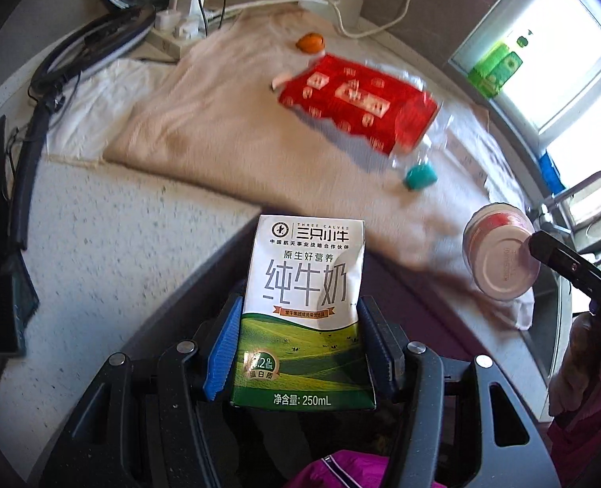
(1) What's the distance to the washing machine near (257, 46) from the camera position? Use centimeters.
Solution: This image doesn't seem to have a washing machine in it.
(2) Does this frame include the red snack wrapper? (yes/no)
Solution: yes
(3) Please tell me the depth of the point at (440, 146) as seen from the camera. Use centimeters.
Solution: 29.7 centimeters
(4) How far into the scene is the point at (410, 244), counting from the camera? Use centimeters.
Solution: 22.6 centimeters
